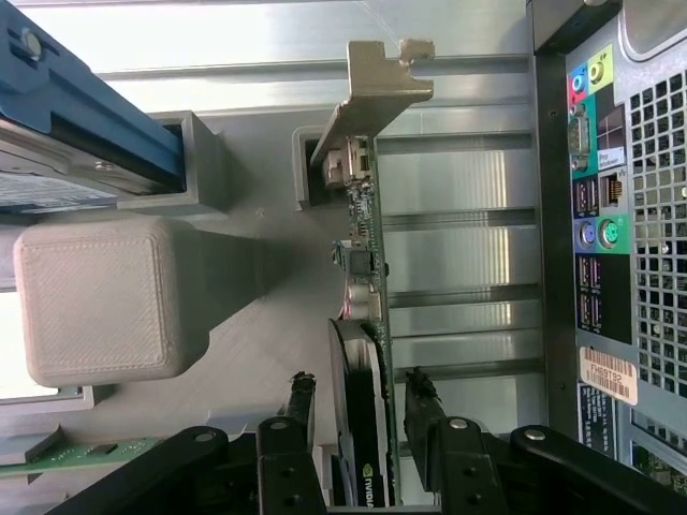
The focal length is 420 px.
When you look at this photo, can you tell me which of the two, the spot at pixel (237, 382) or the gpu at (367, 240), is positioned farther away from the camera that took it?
The spot at pixel (237, 382) lies farther out.
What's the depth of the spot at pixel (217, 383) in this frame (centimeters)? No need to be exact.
About 21 centimeters.
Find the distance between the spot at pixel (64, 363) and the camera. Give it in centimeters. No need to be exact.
Estimated at 7 centimeters.
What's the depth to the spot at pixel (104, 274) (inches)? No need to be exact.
I'd estimate 3 inches.
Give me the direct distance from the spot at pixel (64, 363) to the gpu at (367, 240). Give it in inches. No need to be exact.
Estimated: 4 inches.
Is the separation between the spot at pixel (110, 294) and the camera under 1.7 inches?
no
